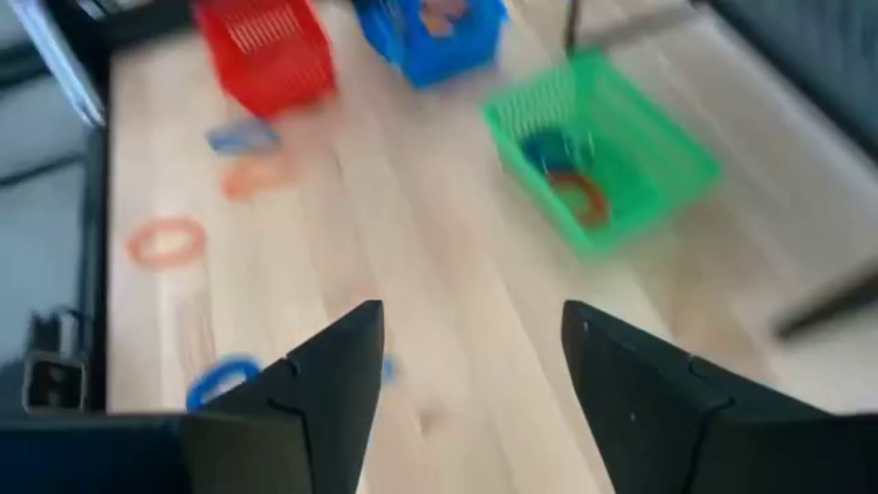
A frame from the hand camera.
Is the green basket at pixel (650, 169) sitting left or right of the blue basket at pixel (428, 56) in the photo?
Right

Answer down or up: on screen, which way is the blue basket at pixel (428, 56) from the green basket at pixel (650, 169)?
Up

